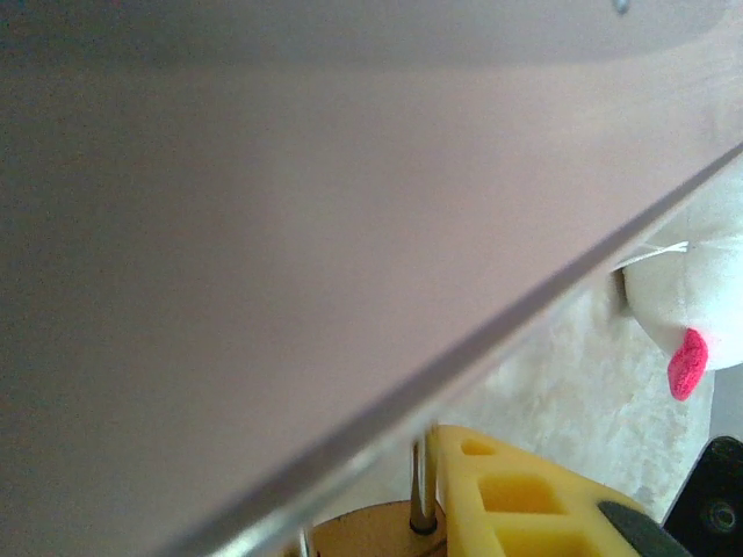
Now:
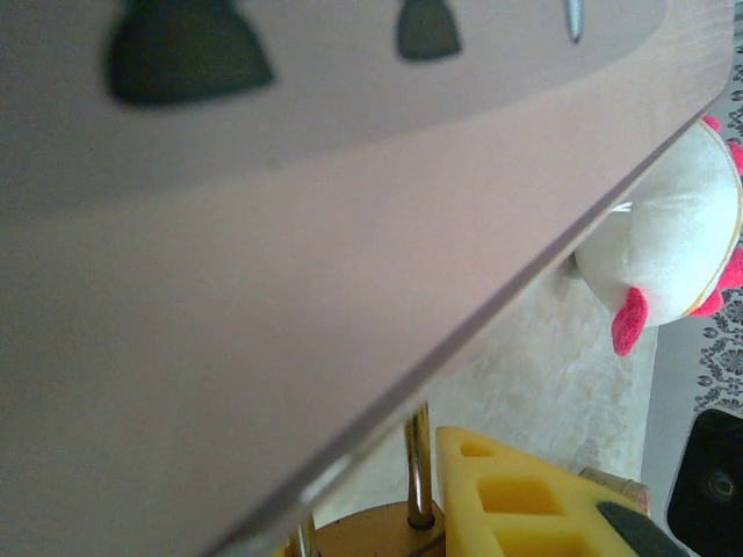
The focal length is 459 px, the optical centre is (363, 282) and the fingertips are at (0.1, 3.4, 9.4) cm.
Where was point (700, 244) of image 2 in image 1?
out of view
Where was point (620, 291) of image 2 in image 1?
[677, 333]
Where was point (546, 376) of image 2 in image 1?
[597, 418]
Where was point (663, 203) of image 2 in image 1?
[722, 244]
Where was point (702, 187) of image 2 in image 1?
out of view
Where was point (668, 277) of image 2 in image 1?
[728, 320]
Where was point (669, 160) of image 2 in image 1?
[726, 199]
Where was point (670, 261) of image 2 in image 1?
[730, 303]
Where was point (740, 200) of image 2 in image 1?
out of view
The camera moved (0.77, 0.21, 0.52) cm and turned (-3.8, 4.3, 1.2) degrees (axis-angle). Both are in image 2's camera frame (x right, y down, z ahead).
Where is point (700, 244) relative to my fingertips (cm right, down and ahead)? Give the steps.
In image 1: out of view, so can't triangulate
Depth by eye ≈ 22.3 cm
Right of the camera ≈ 16.6 cm
Down from the camera ≈ -1.9 cm
Offset = (right, down, depth) - fingertips = (16.6, -1.9, 22.3) - (0.1, 3.4, 9.4) = (16.5, -5.3, 12.9) cm
Would the fingertips close on that exact spot? no
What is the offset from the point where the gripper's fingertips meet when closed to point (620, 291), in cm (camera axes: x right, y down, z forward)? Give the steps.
In image 1: (677, 333)
Lens distortion: small
With the camera's turn undone = (677, 333) rotated by (3.8, -4.3, -1.2) degrees = (628, 295)
Shift in x = 628 - 620 = 8 px, too small to triangulate
Depth by eye ≈ 24.9 cm
Right of the camera ≈ 14.1 cm
Down from the camera ≈ 0.5 cm
Offset = (right, down, depth) - fingertips = (14.1, 0.5, 24.9) - (0.1, 3.4, 9.4) = (14.0, -2.9, 15.5) cm
Would the fingertips close on that exact spot? no
